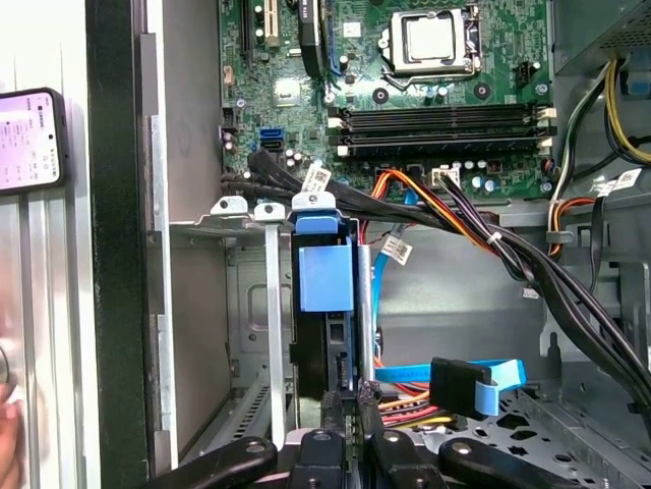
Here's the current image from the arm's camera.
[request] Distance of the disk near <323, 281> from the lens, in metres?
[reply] I'd estimate 0.160 metres.
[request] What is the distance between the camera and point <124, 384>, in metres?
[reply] I'd say 0.147 metres.
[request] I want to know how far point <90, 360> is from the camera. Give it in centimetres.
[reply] The depth is 32.7 centimetres.
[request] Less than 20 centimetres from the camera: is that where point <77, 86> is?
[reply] no
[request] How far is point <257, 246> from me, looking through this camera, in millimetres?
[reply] Maybe 316 millimetres.
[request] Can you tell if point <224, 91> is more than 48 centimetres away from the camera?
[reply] no
